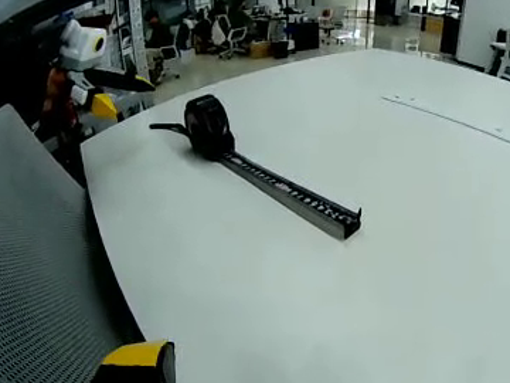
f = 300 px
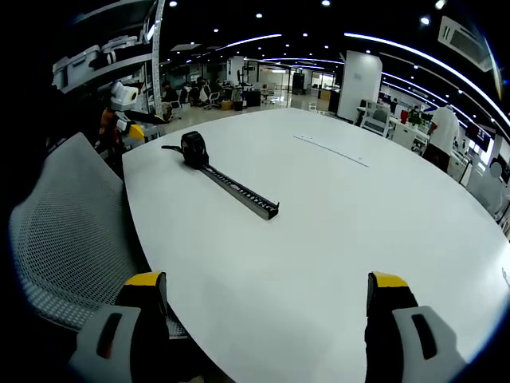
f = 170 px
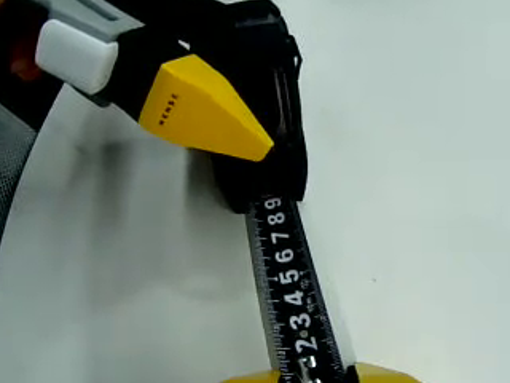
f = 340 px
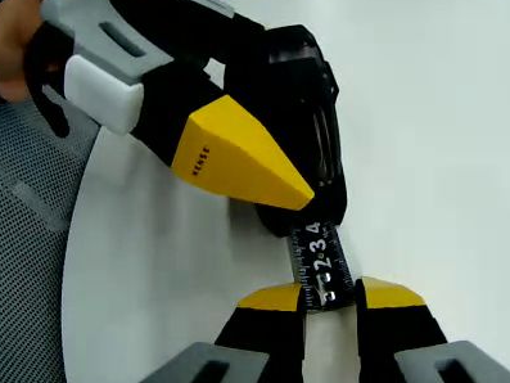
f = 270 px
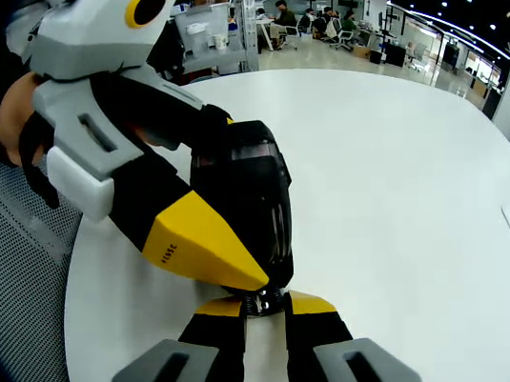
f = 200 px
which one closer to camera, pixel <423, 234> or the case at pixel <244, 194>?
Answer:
the case at pixel <244, 194>
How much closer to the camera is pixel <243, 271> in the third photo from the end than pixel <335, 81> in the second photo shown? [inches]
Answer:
172.0 inches
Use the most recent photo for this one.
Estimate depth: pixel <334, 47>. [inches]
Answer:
around 137.5 inches
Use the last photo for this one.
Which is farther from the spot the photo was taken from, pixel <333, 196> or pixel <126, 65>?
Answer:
pixel <333, 196>
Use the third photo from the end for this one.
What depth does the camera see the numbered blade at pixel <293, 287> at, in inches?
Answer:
around 5.0 inches
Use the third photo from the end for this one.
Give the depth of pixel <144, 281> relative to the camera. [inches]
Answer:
around 6.4 inches
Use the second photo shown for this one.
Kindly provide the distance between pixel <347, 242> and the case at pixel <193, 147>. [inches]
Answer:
around 15.3 inches
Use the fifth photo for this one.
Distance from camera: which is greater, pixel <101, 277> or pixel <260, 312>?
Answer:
pixel <101, 277>
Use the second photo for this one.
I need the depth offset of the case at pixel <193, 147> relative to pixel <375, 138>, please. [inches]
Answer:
around -15.8 inches
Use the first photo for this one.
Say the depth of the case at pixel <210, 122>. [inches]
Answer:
around 16.6 inches
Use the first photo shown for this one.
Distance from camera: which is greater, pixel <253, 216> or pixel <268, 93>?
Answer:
pixel <268, 93>
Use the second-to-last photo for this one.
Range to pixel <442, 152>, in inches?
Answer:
around 5.6 inches
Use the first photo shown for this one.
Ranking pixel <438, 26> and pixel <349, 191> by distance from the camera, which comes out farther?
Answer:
pixel <438, 26>
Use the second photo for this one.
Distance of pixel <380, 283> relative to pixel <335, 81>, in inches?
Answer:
around 257.3 inches
